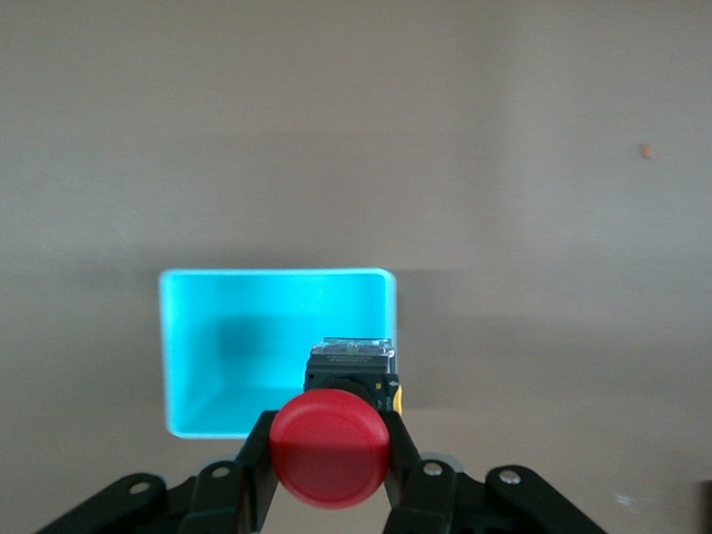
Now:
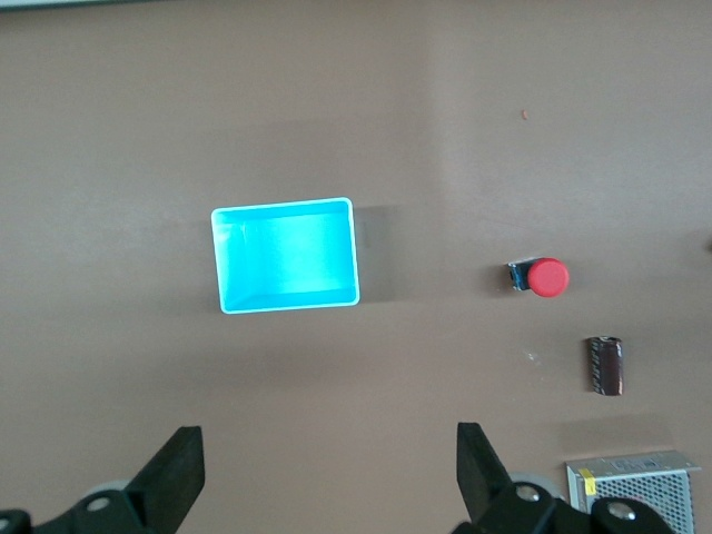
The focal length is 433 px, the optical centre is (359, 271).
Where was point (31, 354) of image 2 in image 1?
out of view
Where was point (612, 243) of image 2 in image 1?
out of view
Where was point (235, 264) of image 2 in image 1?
[197, 348]
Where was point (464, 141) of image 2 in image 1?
[555, 184]
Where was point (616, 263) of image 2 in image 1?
out of view
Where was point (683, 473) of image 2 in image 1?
out of view
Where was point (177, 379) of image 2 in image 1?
hidden
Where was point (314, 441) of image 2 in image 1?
out of view
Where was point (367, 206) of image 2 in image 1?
[405, 268]
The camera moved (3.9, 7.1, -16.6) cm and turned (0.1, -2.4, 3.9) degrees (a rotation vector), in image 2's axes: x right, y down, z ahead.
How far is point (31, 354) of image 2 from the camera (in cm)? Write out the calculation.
Same point in image 1: out of view, so can't triangulate
Depth by eye ~ 53.4 cm
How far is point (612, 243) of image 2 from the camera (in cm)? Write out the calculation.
Same point in image 1: out of view, so can't triangulate
Depth by eye ~ 48.6 cm
